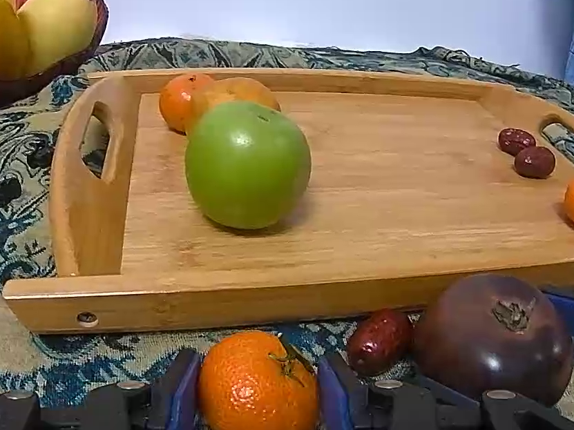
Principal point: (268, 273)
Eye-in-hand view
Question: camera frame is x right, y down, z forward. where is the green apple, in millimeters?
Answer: (-6, -34, 224)

